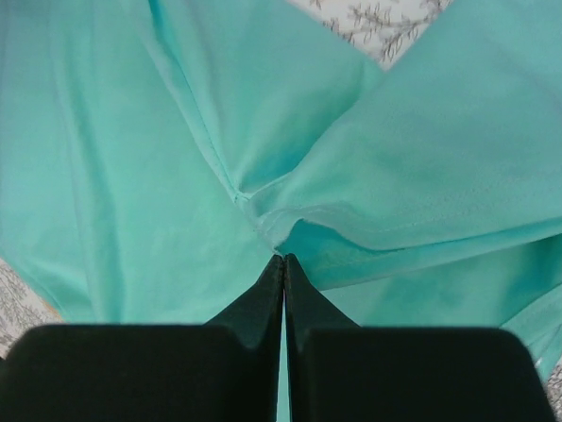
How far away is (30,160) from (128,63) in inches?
5.76

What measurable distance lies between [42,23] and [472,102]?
0.339m

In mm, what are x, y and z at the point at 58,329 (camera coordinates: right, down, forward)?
(-21, 11, 34)

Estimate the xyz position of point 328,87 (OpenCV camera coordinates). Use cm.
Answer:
(2.8, -7.4, 22.2)

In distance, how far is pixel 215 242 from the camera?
0.923ft

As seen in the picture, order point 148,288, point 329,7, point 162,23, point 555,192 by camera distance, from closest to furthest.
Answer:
1. point 555,192
2. point 329,7
3. point 162,23
4. point 148,288

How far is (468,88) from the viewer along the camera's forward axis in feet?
0.633

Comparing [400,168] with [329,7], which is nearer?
[400,168]

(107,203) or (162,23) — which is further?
(107,203)

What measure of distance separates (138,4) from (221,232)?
0.169 meters

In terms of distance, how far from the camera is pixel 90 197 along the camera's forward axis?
0.323 metres

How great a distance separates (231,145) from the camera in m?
0.231

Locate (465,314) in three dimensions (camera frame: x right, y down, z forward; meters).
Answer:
(0.108, 0.061, 0.214)

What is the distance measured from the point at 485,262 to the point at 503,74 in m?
0.102

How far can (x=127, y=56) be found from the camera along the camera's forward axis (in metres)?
0.285

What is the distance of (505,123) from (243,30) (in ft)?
0.532

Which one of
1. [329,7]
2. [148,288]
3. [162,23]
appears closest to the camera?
[329,7]

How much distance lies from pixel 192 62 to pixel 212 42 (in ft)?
0.059

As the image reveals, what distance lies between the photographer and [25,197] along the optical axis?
356 mm

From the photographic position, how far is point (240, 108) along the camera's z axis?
0.233 meters

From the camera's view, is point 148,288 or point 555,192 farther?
point 148,288

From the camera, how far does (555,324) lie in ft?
0.607

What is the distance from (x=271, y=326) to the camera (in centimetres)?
8.0
